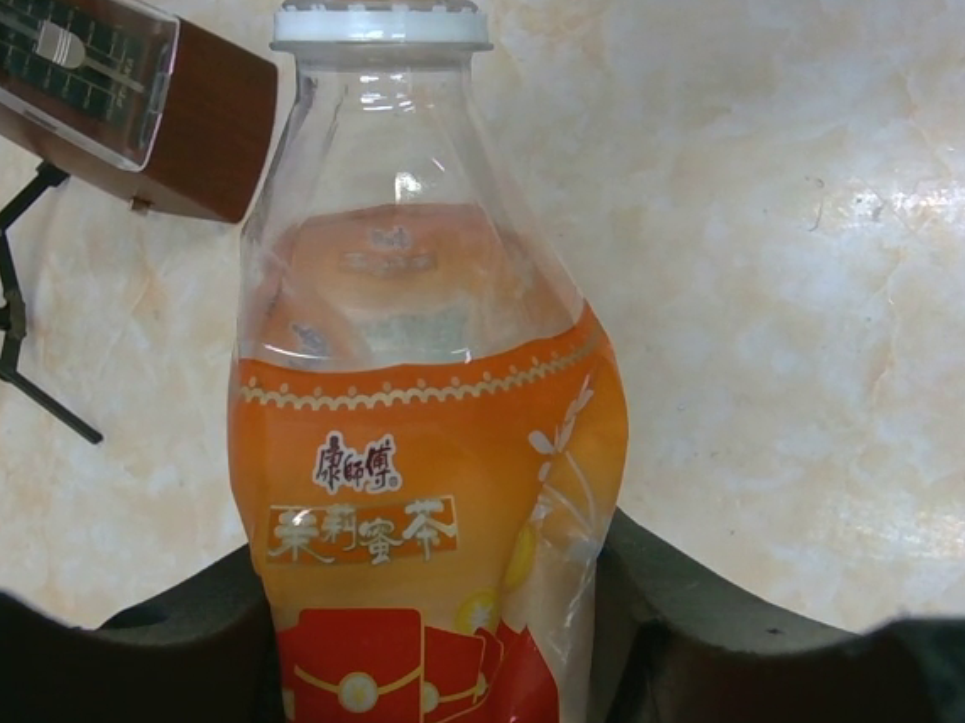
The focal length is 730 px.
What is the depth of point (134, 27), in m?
0.345
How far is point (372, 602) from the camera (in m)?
0.082
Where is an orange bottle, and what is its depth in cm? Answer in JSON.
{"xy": [431, 418], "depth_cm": 8.4}
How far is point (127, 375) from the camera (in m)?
0.437
